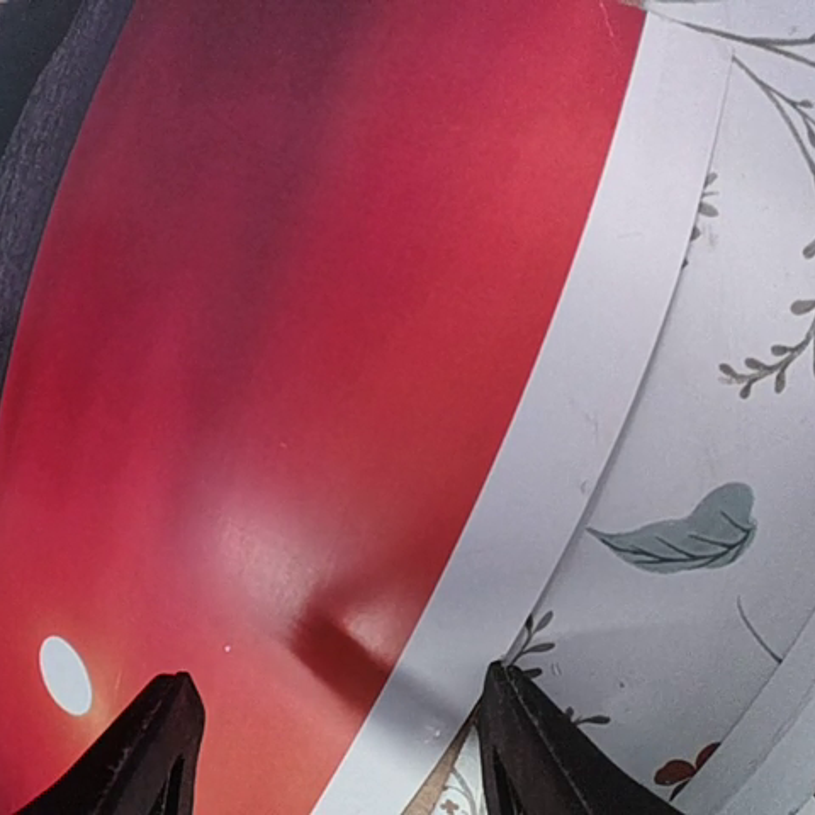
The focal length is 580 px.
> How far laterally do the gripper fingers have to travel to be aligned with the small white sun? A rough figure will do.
3 in to the left
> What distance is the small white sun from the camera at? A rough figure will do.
about 6 in
